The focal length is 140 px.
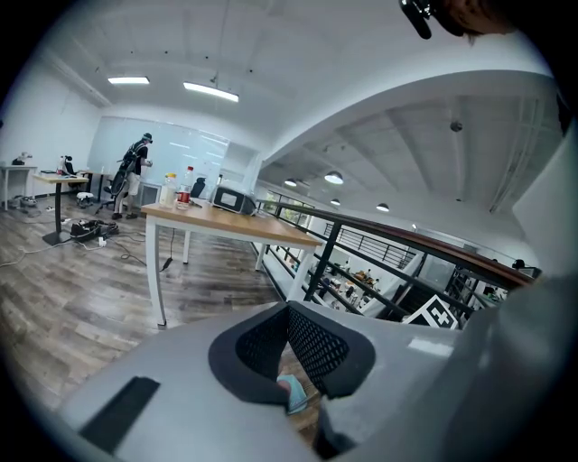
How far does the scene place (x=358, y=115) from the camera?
1.117 m

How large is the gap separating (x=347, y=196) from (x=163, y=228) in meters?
7.907

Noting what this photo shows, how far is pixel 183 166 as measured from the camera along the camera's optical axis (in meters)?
2.837

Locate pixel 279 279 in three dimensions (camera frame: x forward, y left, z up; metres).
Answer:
(1.634, 0.117, -0.575)

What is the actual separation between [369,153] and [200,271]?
5.205 m

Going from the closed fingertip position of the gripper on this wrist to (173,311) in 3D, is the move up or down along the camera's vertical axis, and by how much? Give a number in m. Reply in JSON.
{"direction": "down", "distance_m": 0.529}

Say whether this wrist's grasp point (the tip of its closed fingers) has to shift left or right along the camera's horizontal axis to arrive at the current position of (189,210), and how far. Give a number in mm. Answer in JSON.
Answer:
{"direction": "left", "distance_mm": 552}

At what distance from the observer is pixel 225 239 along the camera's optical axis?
2.594m

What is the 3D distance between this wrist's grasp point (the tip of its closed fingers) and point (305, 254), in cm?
82.5

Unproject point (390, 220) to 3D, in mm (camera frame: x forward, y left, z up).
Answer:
(5505, -4729, 570)

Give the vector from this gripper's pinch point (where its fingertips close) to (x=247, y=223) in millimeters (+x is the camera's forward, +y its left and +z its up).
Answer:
(681, 252, 110)

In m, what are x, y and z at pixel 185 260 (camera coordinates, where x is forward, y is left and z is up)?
(1.358, 1.204, -0.322)

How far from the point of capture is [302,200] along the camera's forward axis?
7.688 metres

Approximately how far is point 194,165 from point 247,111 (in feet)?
6.857

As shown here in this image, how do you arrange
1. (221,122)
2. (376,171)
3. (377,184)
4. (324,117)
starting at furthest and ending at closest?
(377,184) → (376,171) → (221,122) → (324,117)

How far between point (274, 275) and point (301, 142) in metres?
2.223

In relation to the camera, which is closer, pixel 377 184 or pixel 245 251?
pixel 245 251

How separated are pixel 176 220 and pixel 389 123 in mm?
4077

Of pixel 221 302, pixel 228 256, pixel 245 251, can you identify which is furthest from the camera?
pixel 245 251

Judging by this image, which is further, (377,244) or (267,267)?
(377,244)

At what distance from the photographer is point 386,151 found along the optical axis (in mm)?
3156

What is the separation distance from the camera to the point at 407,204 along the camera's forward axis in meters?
4.693

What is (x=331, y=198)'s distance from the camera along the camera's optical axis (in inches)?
287.66

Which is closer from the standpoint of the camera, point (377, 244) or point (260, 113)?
point (260, 113)

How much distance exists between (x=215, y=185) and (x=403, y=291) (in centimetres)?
618.9

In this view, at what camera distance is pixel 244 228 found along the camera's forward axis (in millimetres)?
660

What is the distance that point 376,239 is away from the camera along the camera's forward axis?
5.891 meters
